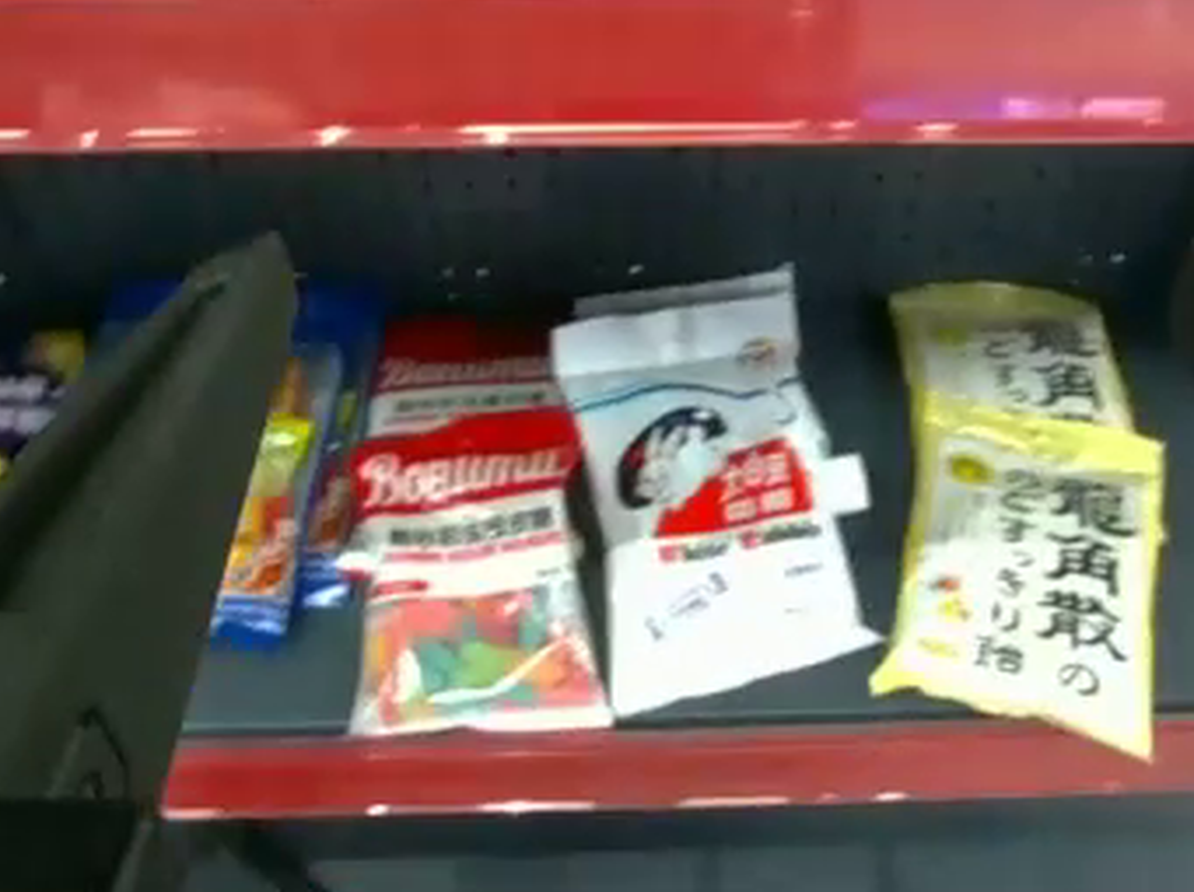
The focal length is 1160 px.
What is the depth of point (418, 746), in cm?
57.1
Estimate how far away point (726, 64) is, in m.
0.269
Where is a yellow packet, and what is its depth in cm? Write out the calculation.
Position in the image: (1038, 526)
Edge pixels: (904, 554), (1153, 597)
Span in pixels = sqrt((1153 - 904)**2 + (597 - 554)**2) = 253 px
Physical span ~ 12.8 cm
Distance = focal length * physical span / span in pixels = 1160 * 12.8 / 253 = 58.7 cm
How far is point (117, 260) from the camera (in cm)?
72.9
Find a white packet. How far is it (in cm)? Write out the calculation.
Position in the image: (719, 487)
Edge pixels: (688, 310), (752, 678)
Span in pixels = sqrt((752 - 688)**2 + (678 - 310)**2) = 374 px
Physical span ~ 21.1 cm
Distance = focal length * physical span / span in pixels = 1160 * 21.1 / 374 = 65.4 cm
